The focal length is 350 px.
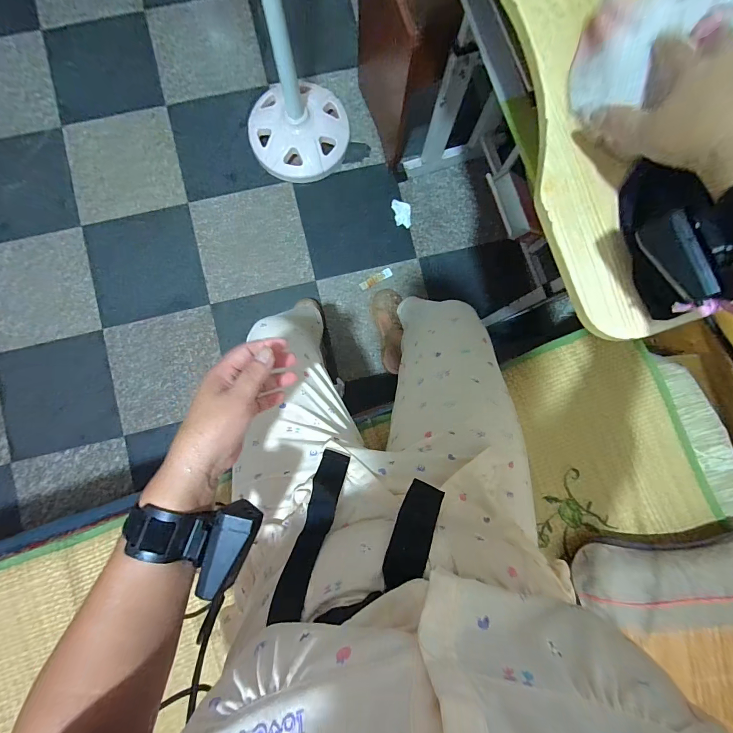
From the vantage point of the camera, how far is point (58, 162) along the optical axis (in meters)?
1.06

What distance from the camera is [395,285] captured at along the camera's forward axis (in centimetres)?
101.3

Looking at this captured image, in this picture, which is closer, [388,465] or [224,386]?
[224,386]

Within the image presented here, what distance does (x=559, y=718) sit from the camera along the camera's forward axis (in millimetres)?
157

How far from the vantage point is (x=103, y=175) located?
102.3 centimetres

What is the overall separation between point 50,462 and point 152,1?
1.41 m

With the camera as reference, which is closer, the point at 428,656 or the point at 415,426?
the point at 428,656

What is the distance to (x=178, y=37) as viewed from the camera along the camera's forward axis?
1058 mm

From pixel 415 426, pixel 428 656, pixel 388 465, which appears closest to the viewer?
pixel 428 656

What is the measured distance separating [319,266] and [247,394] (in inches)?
31.00

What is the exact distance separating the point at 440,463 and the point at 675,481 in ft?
1.28

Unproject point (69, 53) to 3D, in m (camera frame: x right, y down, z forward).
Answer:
(-0.905, -0.955, 1.066)

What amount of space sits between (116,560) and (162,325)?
868 mm

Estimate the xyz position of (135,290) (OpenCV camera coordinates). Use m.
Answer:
(-0.673, -0.221, 1.022)

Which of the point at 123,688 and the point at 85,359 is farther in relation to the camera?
the point at 85,359

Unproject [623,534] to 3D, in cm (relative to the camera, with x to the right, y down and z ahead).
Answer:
(36.3, 23.6, 49.4)

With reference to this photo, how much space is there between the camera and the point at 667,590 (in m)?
0.47

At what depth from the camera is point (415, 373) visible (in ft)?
1.64

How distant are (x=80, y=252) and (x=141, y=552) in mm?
1092

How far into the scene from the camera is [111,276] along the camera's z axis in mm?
1006

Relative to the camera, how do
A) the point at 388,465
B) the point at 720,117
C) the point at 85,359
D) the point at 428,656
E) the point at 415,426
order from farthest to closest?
the point at 85,359 > the point at 415,426 > the point at 388,465 > the point at 720,117 > the point at 428,656

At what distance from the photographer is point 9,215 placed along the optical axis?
1.04 m

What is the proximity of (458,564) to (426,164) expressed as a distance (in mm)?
1017
